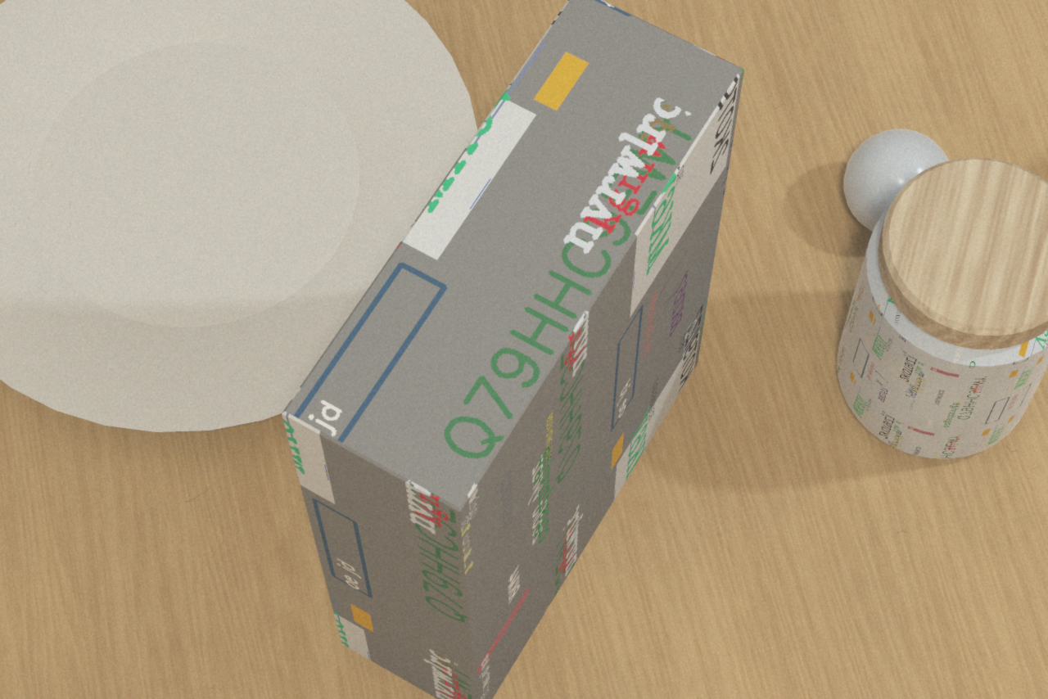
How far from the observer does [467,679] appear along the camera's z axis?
751mm

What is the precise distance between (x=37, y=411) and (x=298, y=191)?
0.136 metres

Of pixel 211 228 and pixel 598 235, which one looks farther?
pixel 211 228

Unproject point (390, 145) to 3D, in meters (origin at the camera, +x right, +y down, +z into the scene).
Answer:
(-0.054, -0.083, 0.889)

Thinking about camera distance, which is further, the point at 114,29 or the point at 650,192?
the point at 114,29

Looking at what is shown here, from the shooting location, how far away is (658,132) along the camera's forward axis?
0.653 metres

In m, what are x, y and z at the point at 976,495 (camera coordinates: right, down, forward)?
(0.172, 0.055, 0.832)

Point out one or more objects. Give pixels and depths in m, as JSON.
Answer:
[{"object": "jar", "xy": [950, 310], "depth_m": 0.743}]

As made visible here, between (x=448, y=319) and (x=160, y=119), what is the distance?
1.027ft

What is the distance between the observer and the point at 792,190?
0.889 meters

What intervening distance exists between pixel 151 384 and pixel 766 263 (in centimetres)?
24.6

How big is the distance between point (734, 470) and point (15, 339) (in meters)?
0.282

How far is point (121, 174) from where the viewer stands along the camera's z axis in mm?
889

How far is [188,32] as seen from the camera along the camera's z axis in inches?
36.08

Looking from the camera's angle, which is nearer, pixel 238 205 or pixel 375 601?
pixel 375 601

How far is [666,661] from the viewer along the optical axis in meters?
0.805

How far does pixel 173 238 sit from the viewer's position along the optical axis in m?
0.876

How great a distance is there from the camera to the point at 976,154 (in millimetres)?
896
